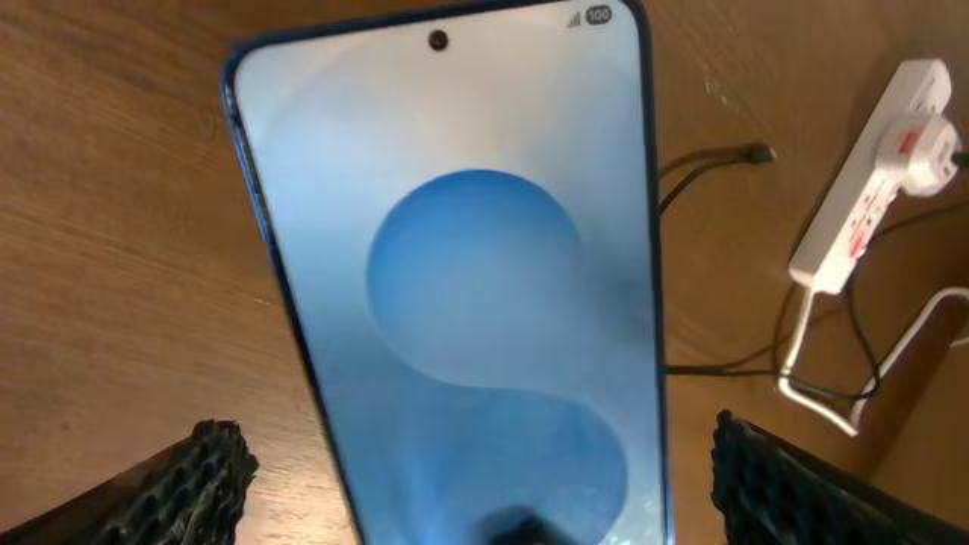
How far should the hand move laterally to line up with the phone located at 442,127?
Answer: About 0.7 cm left, I think.
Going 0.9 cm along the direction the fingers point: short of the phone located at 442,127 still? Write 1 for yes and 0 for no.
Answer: 1
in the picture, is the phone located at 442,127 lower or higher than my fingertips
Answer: In the picture, the phone located at 442,127 appears higher than the fingertips.
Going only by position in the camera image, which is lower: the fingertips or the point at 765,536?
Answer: In the camera image, the point at 765,536 appears lower than the fingertips.
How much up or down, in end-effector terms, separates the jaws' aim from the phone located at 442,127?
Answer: It's 5.7 cm up.
